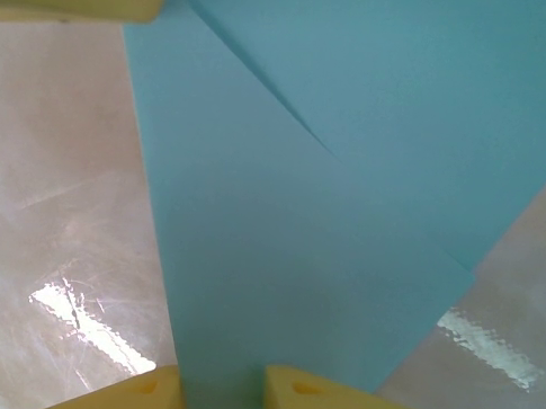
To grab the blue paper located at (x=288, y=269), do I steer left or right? Right.
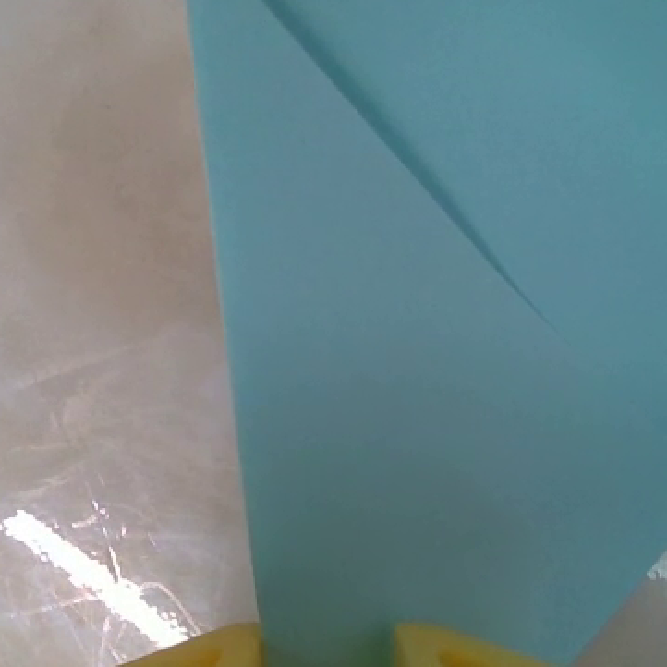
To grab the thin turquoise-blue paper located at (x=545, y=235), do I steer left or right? Right.
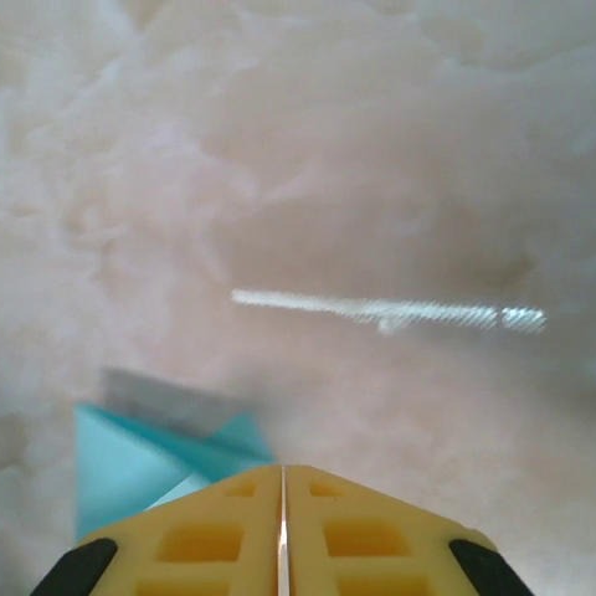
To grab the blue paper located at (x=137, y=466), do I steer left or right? Left.
